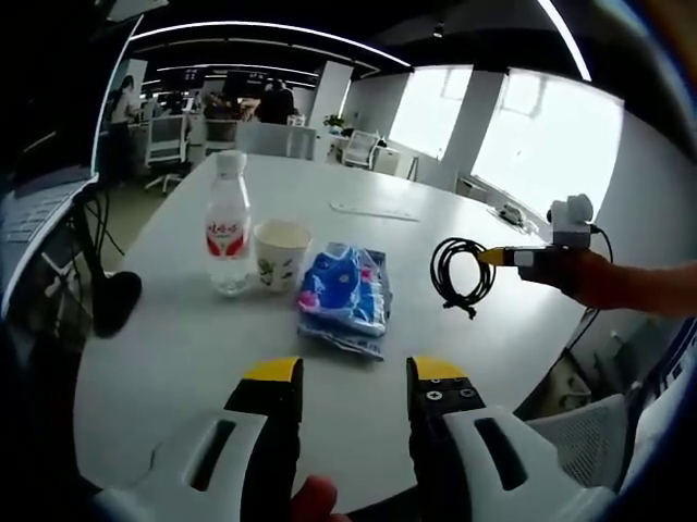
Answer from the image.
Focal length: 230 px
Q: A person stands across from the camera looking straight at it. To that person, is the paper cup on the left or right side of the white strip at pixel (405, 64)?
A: Right.
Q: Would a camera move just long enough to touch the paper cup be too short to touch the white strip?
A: Yes.
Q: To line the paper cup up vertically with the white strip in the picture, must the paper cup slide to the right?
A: Yes.
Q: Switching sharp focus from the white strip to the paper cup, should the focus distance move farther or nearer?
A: Nearer.
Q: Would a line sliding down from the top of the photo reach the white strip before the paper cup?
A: Yes.
